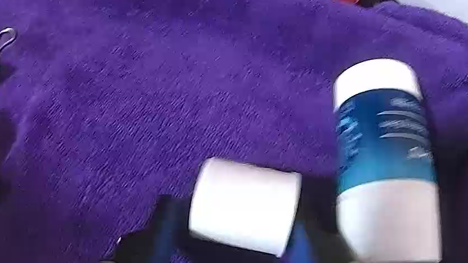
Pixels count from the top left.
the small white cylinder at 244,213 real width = 3.2 cm
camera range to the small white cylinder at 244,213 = 10.1 cm
